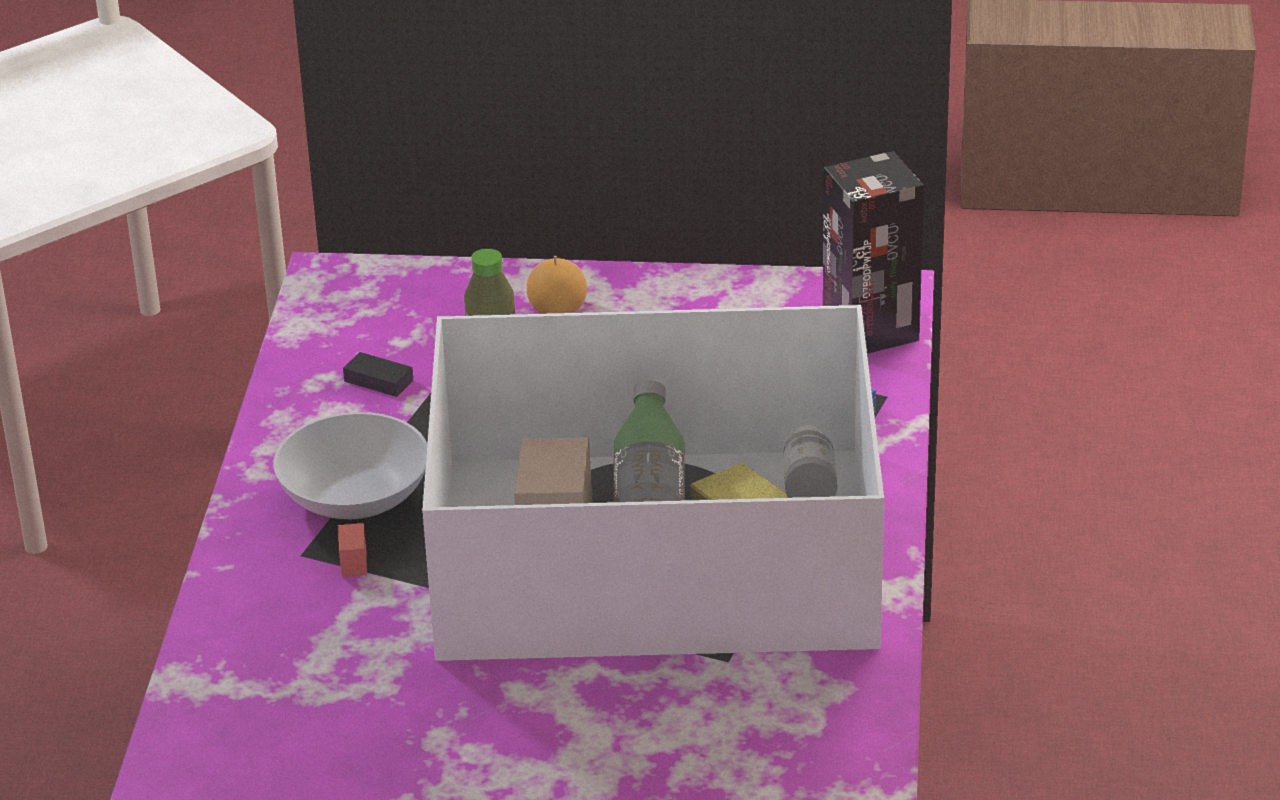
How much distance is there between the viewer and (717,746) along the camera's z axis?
274.3 centimetres

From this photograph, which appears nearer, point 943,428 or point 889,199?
point 889,199

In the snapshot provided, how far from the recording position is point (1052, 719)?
12.086ft

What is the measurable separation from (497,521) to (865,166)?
0.63m

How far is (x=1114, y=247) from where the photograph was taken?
4497 mm

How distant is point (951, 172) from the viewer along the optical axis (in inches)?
183.99

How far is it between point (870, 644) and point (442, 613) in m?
0.38

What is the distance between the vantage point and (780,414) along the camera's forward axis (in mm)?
3056

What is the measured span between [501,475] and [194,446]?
119.1 cm

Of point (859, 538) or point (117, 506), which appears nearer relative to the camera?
point (859, 538)

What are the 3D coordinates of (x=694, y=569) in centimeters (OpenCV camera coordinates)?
(4.8, 14.9, 278.8)

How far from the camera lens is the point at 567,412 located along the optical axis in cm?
305.3

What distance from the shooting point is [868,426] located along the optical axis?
9.398ft

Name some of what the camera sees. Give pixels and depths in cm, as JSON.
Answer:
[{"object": "block", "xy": [352, 550], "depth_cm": 293.0}]

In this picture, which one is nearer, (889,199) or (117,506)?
(889,199)

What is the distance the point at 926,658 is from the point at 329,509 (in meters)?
1.04

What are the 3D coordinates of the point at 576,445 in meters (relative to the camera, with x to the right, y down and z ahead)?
(-0.059, 0.042, 2.929)

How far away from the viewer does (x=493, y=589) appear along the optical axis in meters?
2.80
